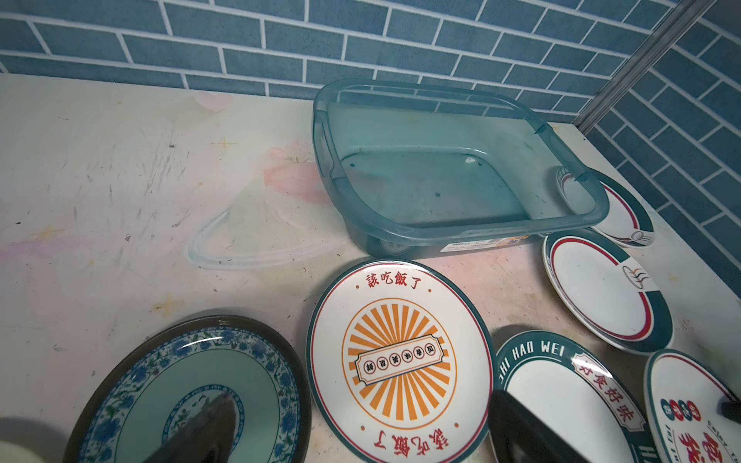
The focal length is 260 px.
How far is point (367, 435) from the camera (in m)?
0.213
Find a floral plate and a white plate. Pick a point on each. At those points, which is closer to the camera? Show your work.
Floral plate: at (220, 354), depth ≈ 22.4 cm
White plate: at (400, 352), depth ≈ 25.7 cm
Compare the depths: 22.4 < 25.7
Closer: floral plate
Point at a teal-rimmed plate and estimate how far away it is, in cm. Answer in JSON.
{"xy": [552, 373], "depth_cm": 27.8}
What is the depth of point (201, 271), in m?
0.259
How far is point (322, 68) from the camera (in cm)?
44.4
